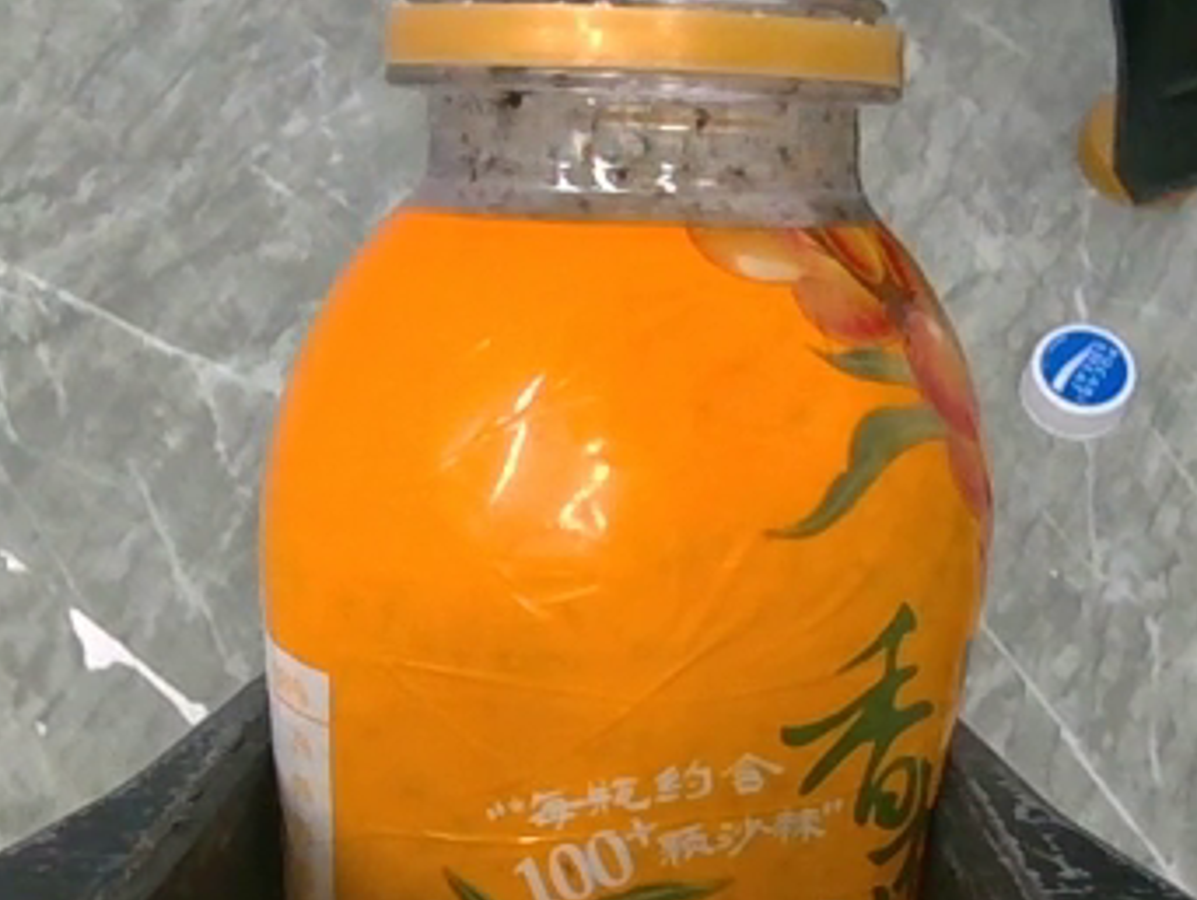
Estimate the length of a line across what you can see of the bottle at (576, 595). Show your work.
Real size ≈ 5.3 cm
Endpoints: (264, 595), (981, 595)
Size in the image = 981 − 264 = 717 px
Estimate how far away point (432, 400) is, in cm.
10.2
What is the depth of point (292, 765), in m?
0.115
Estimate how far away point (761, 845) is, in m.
0.105
